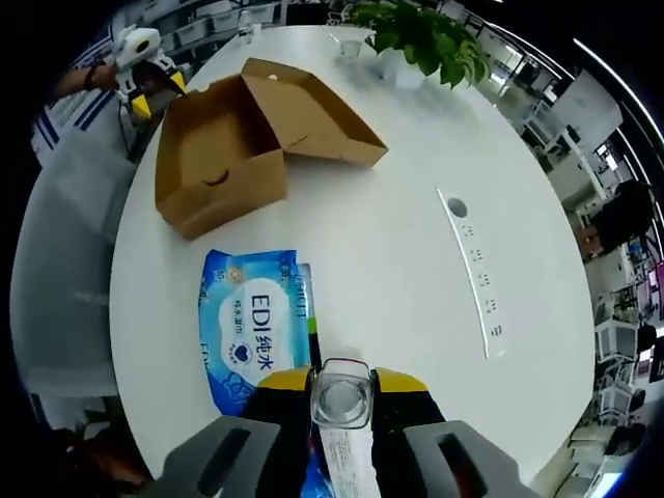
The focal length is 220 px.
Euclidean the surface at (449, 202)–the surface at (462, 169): 0.12 metres
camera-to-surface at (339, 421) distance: 0.08 metres
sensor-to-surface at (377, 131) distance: 0.36 metres
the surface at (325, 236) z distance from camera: 0.28 metres
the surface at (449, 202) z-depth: 0.33 metres
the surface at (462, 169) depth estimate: 0.37 metres
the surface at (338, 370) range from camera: 0.10 metres
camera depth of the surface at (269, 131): 0.23 metres
